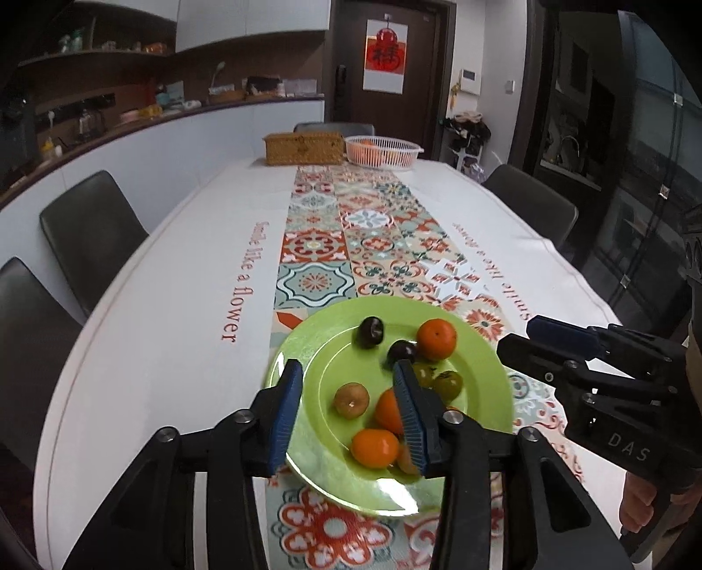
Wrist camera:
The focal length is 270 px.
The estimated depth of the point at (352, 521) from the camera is 14.5 cm.
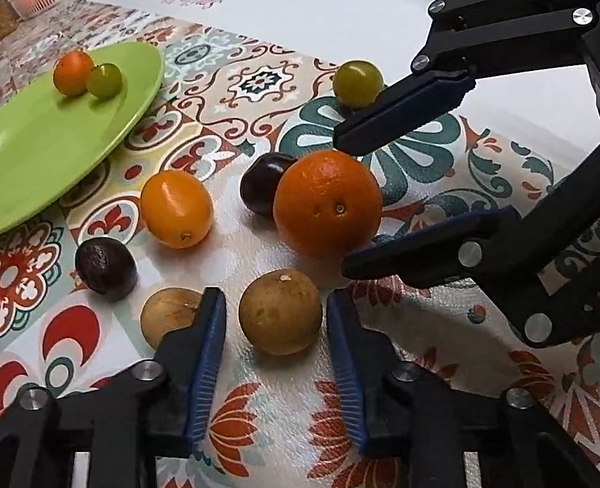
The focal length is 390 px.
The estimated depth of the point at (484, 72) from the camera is 11.4 cm.
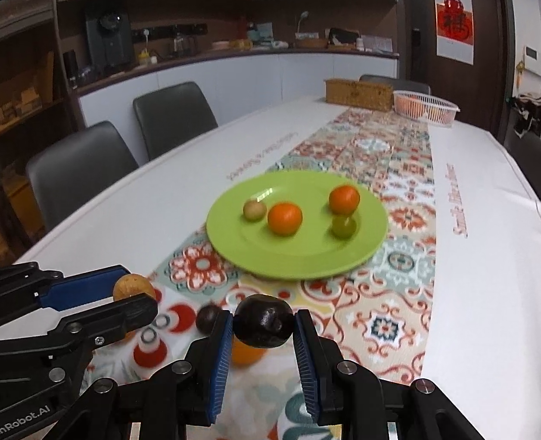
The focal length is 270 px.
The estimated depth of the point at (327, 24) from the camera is 169.9 cm.
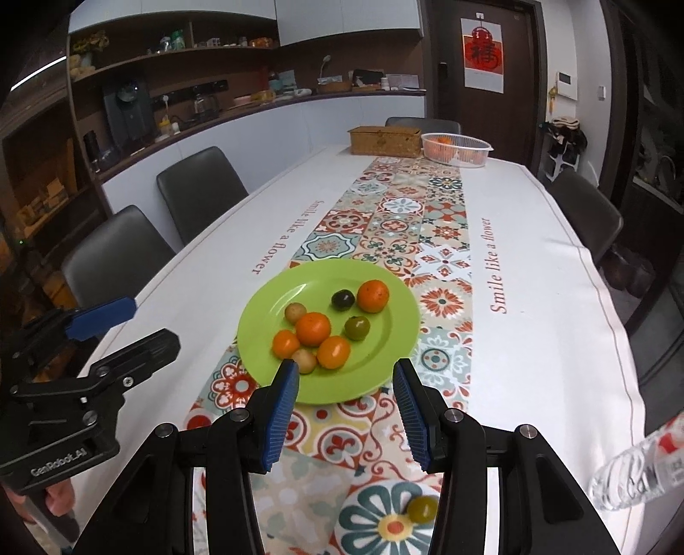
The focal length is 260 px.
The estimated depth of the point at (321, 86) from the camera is 156.9 cm.
